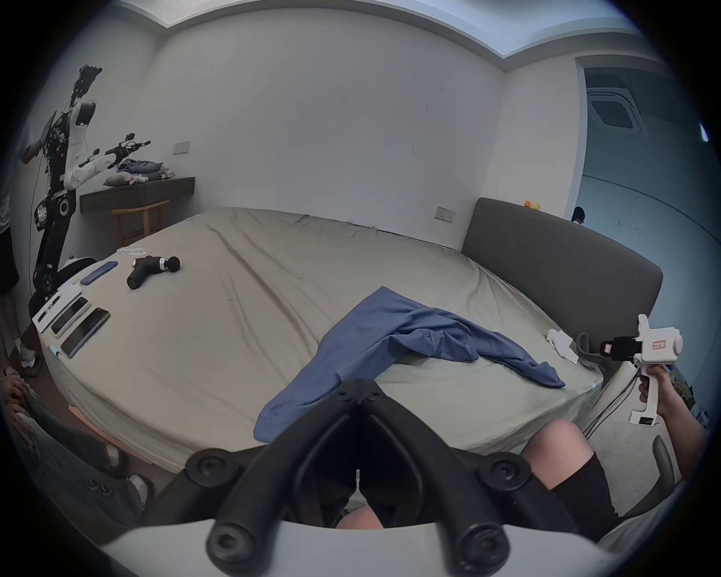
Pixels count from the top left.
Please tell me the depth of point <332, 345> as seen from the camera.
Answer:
Maybe 37.2 cm.
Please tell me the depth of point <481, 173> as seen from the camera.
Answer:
Maybe 141.6 cm.
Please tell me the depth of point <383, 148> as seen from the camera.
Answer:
Maybe 128.5 cm.
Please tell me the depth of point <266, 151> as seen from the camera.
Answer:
Maybe 119.2 cm.
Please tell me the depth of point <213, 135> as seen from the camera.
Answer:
Maybe 104.6 cm.
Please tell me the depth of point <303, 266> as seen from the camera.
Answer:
Maybe 68.7 cm.
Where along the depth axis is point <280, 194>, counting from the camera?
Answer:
Looks like 136.0 cm.
